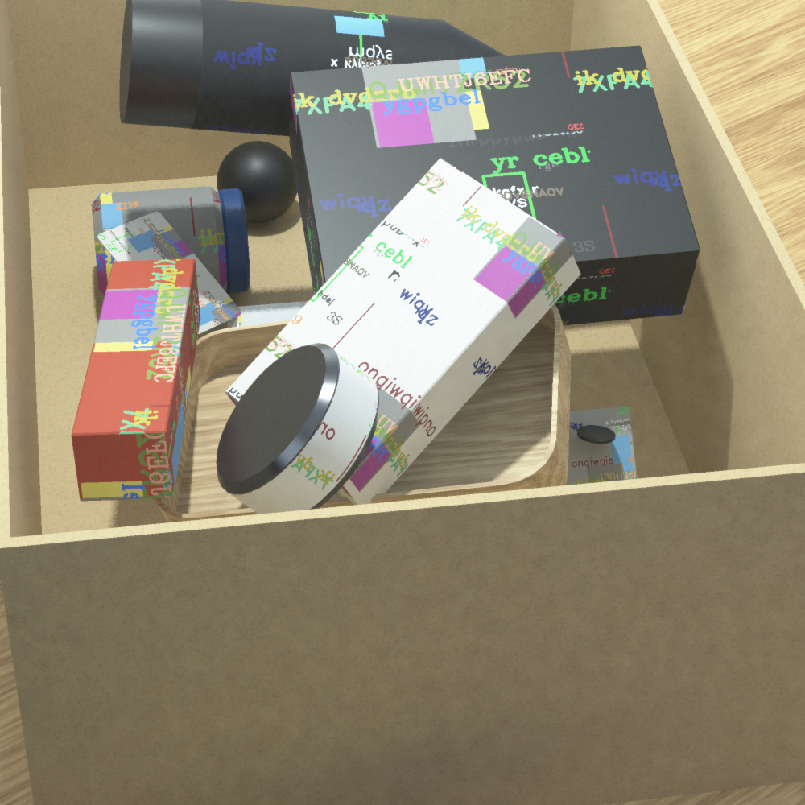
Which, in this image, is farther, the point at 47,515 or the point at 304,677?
the point at 47,515

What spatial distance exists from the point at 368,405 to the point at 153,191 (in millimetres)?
422

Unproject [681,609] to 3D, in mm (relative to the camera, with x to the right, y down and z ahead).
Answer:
(131, 97, 962)

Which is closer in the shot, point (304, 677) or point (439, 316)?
point (304, 677)

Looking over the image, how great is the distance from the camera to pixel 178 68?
3.807 feet

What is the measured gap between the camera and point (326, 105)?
3.728ft

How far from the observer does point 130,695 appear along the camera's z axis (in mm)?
939

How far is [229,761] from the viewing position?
38.57 inches

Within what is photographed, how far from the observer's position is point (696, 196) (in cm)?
117.4

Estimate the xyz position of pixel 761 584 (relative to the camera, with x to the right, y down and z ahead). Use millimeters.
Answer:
(169, 85, 959)

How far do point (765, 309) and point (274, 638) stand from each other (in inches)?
12.74

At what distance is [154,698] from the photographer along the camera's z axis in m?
0.943

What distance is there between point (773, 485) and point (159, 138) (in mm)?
665

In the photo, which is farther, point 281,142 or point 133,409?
point 281,142

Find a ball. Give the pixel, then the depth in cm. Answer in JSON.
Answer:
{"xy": [260, 179], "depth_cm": 139.1}

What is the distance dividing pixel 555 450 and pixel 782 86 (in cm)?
66.8

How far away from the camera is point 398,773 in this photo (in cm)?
100.5

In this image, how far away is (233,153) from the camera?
1.403m
